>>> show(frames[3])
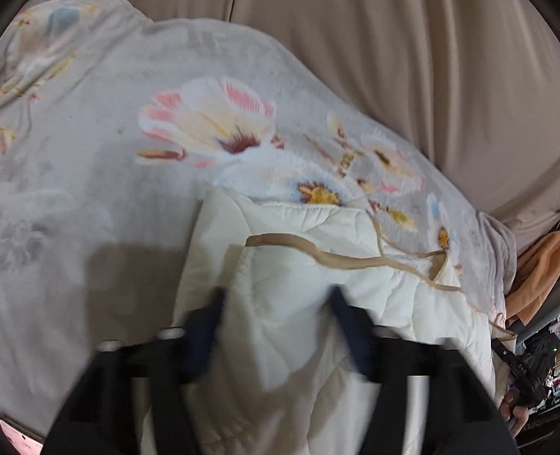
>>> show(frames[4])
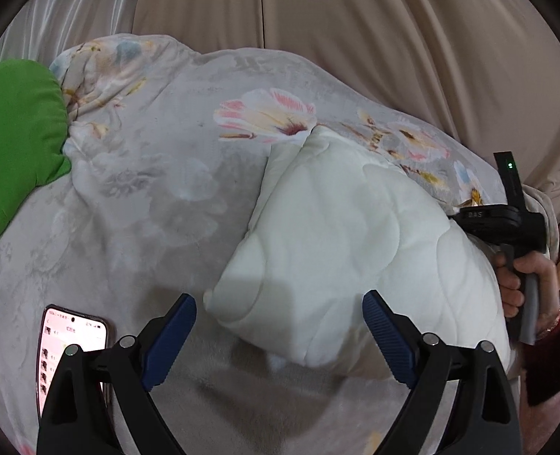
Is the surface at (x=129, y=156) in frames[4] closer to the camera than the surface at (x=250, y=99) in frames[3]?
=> Yes
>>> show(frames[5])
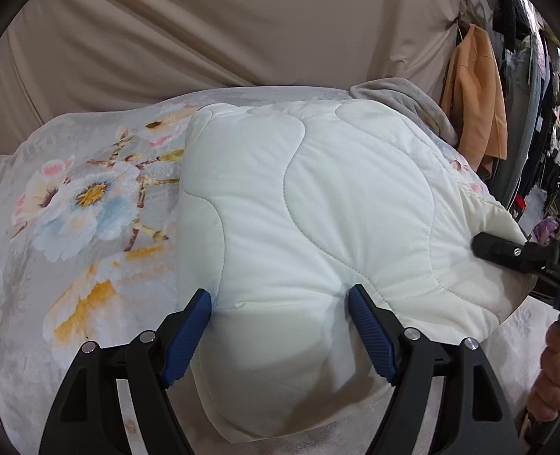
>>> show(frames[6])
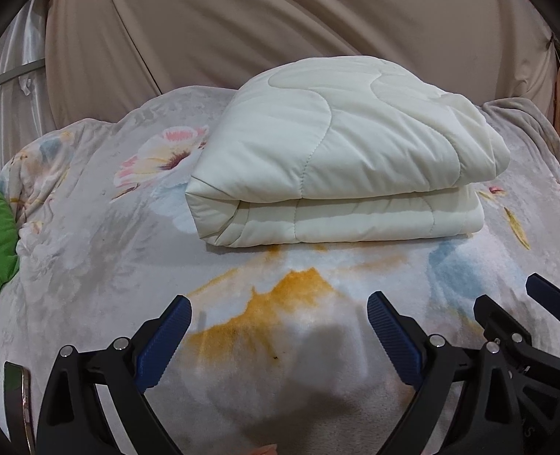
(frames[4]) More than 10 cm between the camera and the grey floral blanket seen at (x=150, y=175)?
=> Yes
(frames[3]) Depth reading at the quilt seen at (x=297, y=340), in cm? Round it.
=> ~10 cm
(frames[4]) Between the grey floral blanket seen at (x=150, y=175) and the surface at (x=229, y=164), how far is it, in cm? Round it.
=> ~10 cm
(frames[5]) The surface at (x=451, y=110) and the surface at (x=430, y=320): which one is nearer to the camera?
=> The surface at (x=430, y=320)
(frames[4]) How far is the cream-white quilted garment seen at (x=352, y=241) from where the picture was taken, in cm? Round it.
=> ~13 cm
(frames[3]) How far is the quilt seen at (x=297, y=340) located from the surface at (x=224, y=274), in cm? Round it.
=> ~6 cm
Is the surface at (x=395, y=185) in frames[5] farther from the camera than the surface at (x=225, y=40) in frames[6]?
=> No
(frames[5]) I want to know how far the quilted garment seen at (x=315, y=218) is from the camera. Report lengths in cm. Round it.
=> ~13 cm
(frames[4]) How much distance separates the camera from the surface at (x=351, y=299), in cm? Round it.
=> ~11 cm
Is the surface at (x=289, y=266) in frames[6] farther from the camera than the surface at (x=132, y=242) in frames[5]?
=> No
